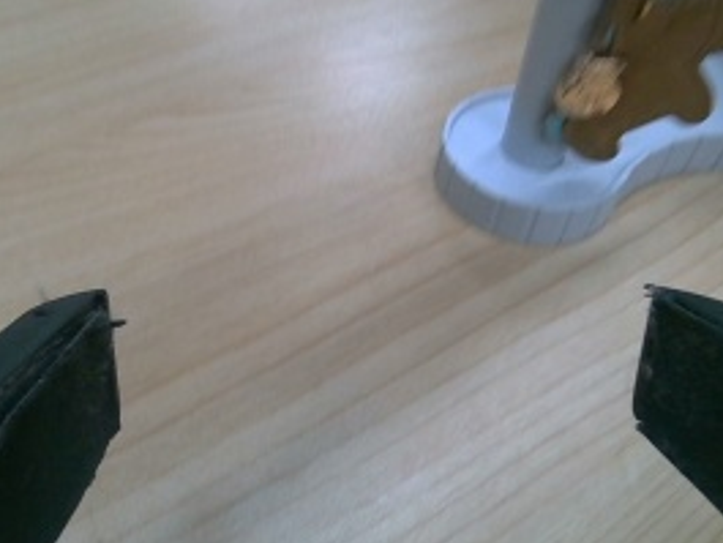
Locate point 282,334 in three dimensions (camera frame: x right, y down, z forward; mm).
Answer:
(-22, 17, 160)

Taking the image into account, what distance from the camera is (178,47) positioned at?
9.56 inches

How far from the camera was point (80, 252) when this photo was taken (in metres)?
0.174

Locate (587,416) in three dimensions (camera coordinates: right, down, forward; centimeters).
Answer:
(5.6, 3.6, 15.1)

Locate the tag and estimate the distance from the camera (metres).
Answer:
(658,47), 0.154 metres

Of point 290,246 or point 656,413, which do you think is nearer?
point 656,413

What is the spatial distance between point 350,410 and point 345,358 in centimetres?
1.5

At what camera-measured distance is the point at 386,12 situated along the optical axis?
265 mm

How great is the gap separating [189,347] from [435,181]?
9.6 cm

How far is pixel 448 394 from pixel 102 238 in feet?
0.371

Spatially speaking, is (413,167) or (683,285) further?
(413,167)

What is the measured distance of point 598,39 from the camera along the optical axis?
15.7cm

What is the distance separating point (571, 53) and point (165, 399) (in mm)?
138

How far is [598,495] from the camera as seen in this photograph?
5.47 inches

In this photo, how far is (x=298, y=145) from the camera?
8.18 inches

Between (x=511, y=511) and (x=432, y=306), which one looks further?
(x=432, y=306)

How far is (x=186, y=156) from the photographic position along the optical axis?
0.202m

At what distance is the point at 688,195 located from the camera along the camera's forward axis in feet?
0.661
